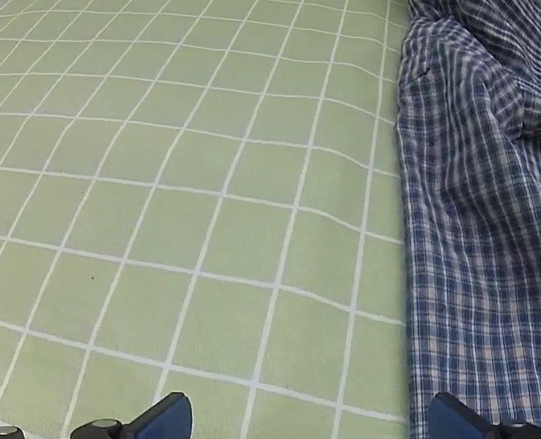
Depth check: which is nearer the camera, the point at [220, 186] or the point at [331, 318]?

point at [331, 318]

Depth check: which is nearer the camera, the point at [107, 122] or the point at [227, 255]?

point at [227, 255]

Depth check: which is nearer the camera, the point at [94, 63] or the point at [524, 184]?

point at [524, 184]

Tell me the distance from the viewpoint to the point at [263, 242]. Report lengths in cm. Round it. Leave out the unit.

23

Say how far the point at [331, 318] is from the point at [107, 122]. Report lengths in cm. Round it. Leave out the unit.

19

